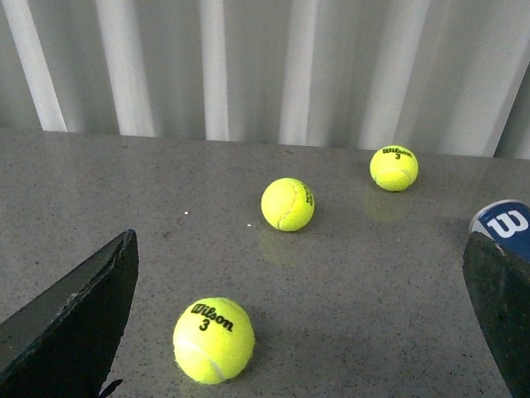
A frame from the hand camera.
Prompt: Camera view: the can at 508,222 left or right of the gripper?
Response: right

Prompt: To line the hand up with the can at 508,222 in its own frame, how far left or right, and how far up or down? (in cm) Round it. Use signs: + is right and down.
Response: 25, 19

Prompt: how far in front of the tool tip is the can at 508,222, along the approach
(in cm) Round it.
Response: 25

